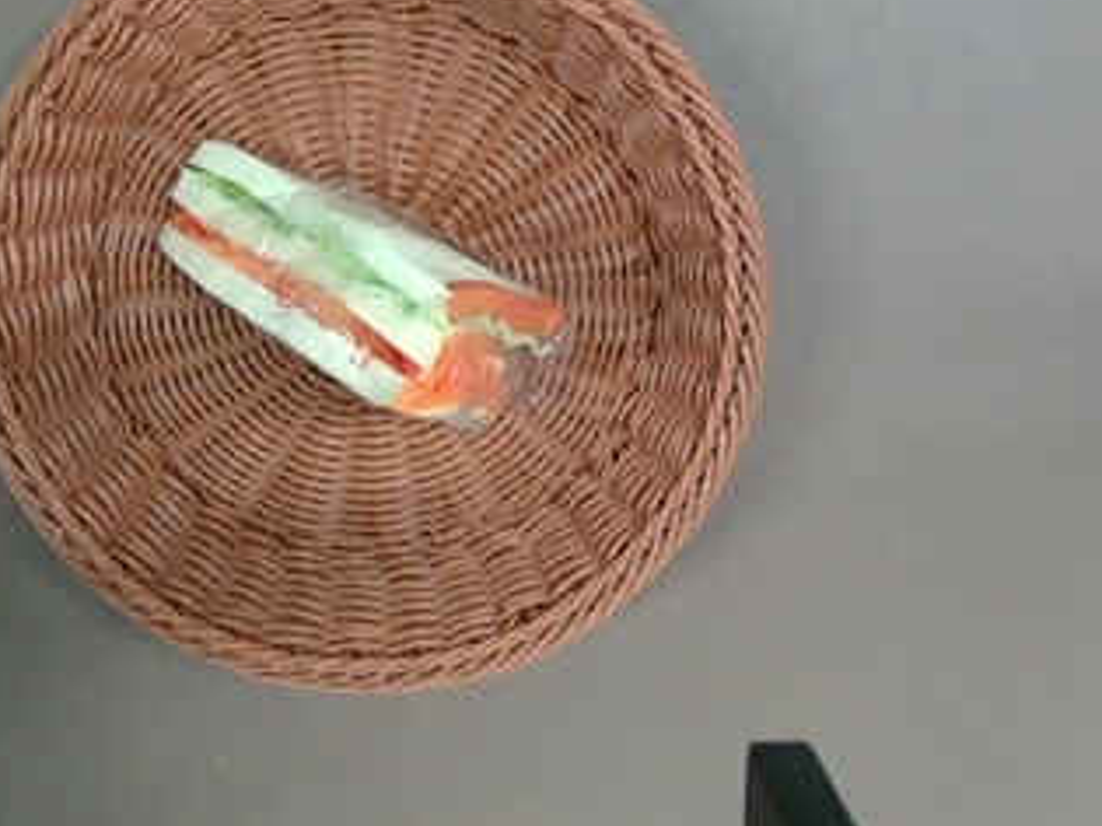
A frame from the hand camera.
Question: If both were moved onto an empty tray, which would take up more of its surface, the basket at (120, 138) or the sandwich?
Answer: The basket

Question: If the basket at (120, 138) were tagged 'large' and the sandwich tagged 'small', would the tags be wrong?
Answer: No

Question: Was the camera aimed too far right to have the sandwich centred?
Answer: Yes

